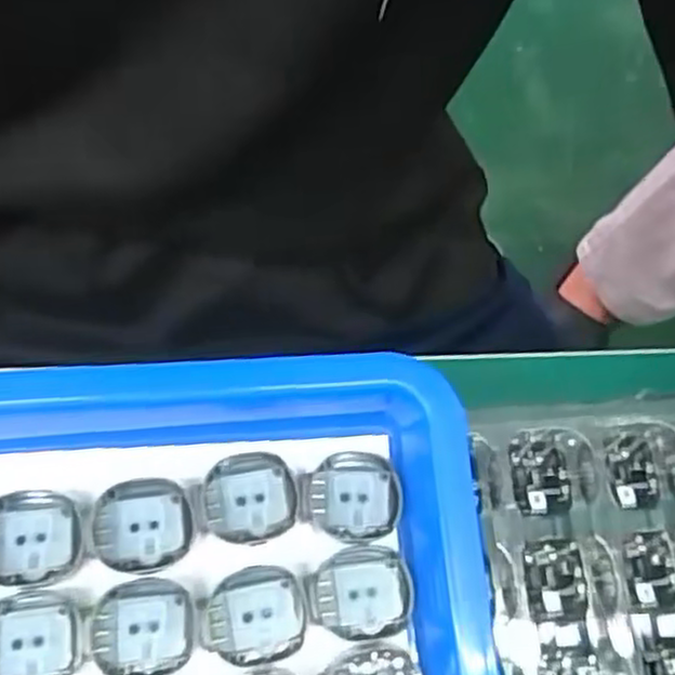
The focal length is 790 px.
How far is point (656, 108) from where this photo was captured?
112.7cm

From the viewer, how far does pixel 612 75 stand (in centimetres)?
120.5

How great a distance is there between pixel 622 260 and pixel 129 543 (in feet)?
2.44

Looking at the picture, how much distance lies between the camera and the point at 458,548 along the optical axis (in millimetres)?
207

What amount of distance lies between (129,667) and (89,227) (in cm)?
19.1

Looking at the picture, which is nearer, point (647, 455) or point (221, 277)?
point (647, 455)

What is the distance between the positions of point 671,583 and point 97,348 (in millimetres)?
263

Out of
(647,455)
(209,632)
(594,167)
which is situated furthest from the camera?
(594,167)

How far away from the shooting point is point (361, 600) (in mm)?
215

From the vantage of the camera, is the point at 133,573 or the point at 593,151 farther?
the point at 593,151

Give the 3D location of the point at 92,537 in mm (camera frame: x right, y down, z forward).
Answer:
(-66, 53, 212)

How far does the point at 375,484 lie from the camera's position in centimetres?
22.5

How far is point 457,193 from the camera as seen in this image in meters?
0.45

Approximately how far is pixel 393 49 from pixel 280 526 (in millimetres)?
158

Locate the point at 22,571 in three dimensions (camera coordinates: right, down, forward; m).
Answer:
(-0.082, 0.061, 0.207)

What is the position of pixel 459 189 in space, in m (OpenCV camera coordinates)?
(0.070, -0.085, 0.448)

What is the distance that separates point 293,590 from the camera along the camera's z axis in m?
0.21

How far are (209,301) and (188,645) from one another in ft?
0.64

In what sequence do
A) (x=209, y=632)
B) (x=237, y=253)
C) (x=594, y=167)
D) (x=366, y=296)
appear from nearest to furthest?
1. (x=209, y=632)
2. (x=237, y=253)
3. (x=366, y=296)
4. (x=594, y=167)

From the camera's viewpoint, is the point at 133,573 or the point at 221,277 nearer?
the point at 133,573

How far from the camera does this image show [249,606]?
21.2 centimetres

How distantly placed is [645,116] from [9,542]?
115.4 centimetres

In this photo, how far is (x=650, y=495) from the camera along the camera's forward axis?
0.26 metres
